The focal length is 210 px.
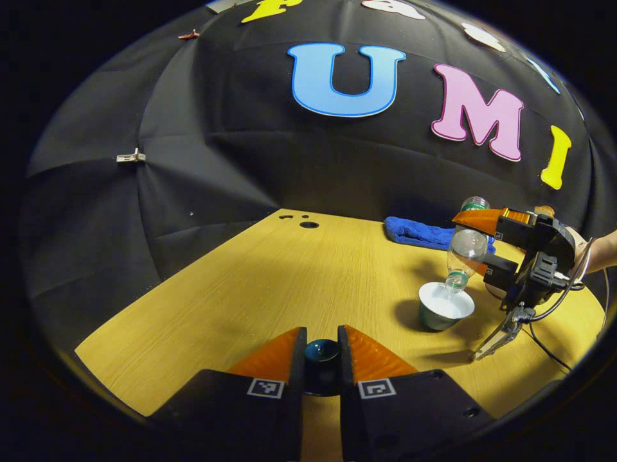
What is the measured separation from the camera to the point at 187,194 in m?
0.60

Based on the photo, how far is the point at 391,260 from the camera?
1.314 ft

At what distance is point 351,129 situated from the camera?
494 mm

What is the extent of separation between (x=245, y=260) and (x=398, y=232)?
1.233 ft

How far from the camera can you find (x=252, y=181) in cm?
65.7

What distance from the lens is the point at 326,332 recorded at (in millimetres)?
207

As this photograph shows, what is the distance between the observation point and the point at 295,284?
0.30 metres

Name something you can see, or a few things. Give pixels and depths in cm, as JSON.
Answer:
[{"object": "bottle", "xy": [464, 251], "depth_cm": 18.2}, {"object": "teacup lid", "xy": [321, 352], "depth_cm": 9.7}, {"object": "wooden table", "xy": [266, 282], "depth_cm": 29.7}]

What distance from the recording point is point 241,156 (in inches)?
23.92

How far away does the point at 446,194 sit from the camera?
0.52 meters

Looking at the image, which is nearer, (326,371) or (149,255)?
(326,371)

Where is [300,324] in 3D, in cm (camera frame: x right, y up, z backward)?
(-1.0, -12.3, -21.7)

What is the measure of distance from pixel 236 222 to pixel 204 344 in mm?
586

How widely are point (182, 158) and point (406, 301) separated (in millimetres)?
747

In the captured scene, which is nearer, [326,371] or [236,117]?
[326,371]

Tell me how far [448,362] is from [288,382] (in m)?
0.20

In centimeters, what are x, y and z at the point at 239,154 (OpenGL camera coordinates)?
(-22.7, 28.5, -60.3)

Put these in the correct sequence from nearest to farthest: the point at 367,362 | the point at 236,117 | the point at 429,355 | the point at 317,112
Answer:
the point at 367,362 < the point at 429,355 < the point at 317,112 < the point at 236,117
